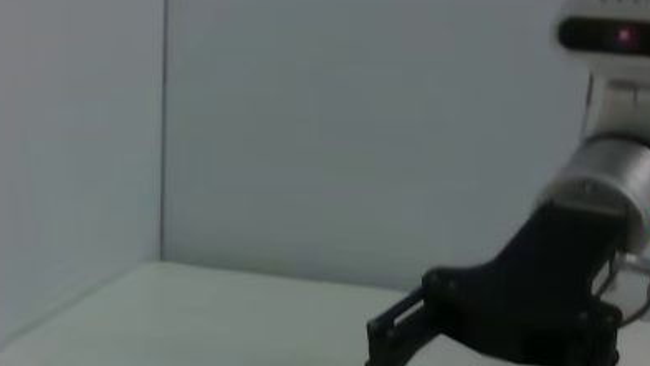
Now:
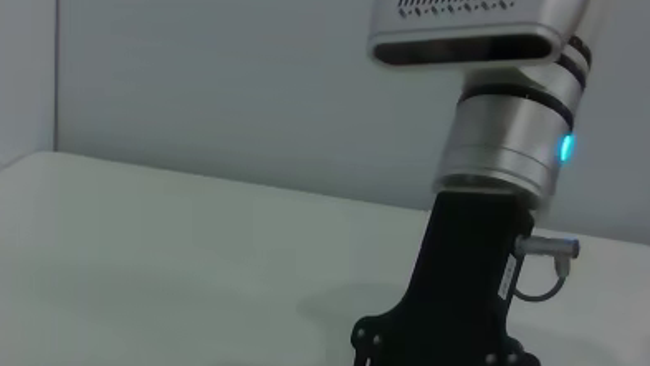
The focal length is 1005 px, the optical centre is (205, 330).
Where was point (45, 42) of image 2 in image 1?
[154, 158]
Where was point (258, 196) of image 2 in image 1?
[360, 295]
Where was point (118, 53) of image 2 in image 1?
[222, 166]
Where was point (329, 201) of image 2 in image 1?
hidden
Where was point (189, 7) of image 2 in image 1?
[289, 120]
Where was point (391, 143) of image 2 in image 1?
[491, 241]
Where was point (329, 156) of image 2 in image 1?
[430, 255]
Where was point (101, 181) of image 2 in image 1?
[207, 285]
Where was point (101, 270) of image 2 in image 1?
out of view
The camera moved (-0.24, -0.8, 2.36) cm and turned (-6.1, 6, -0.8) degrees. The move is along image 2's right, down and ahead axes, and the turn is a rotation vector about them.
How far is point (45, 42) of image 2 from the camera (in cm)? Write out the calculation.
Same point in image 1: (154, 158)
Lens distortion: small
Corrected for the turn = (154, 158) rotated by (6.1, -6, 0.8) degrees = (48, 41)
Parallax in x = 48 - 45 = 3 px, too small to triangulate
Depth ~ 90.9 cm
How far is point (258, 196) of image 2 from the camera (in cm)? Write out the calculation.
Same point in image 1: (360, 295)
Lens distortion: small
Corrected for the turn = (360, 295) rotated by (6.1, -6, 0.8) degrees = (256, 189)
Parallax in y = 189 - 196 = -7 px, too small to triangulate
Depth ~ 90.6 cm
